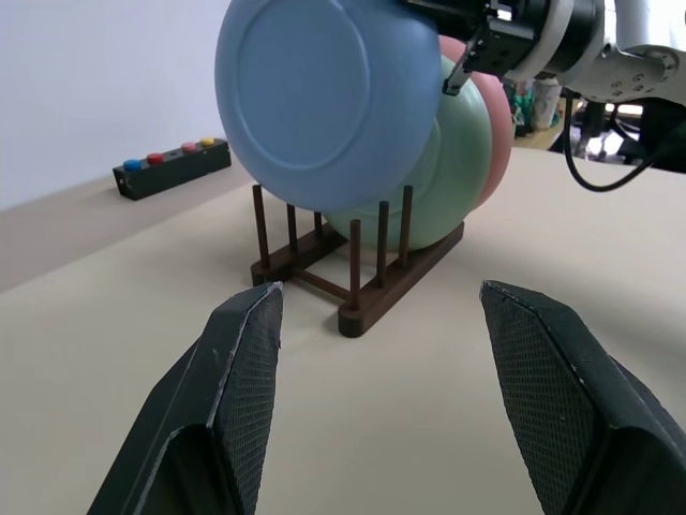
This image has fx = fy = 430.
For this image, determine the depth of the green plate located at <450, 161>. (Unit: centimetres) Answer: approx. 33.5 centimetres
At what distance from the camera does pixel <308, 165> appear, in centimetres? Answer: approx. 27.6 centimetres
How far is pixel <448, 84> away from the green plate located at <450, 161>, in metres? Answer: approx. 0.066 metres
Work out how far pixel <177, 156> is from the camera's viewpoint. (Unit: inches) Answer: approx. 22.6 inches
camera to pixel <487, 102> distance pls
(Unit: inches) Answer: approx. 13.0 inches
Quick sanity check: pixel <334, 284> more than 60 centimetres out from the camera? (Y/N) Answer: N
